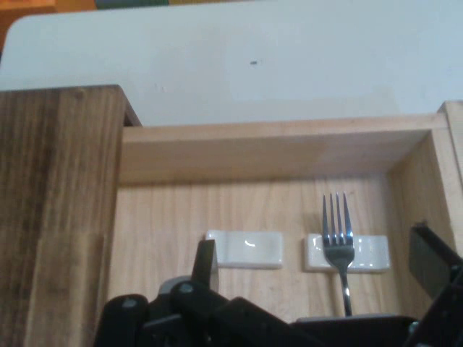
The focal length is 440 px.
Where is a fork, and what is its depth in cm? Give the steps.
Pixel: (338, 245)
Endpoints: (324, 256), (354, 253)
Apparent span = sqrt((354 - 324)**2 + (256 - 253)**2) = 30 px
Actual span ~ 2.6 cm
Depth = focal length * actual span / apparent span = 440 * 2.6 / 30 = 38.1 cm
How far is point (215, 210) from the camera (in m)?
0.44
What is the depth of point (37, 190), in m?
0.34
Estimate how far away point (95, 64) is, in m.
0.56
